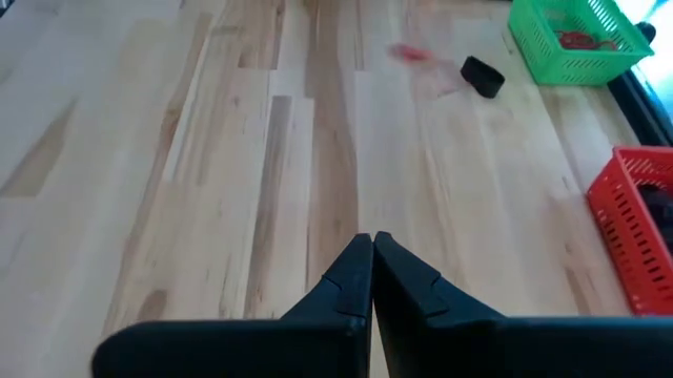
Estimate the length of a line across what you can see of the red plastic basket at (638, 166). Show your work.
Real span ≈ 13.0 cm
Opposite edges: (629, 148), (629, 302)
Span in the image = 302 − 148 = 154 px
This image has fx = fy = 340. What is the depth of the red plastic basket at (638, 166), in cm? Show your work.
Depth = focal length × real span / span in the image = 340 × 13.0 / 154 = 28.7 cm
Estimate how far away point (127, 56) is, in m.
0.373
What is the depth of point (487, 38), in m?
0.449
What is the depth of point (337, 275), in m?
0.073
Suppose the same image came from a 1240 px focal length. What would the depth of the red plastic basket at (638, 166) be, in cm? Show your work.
Depth = focal length × real span / span in the image = 1240 × 13.0 / 154 = 104.7 cm
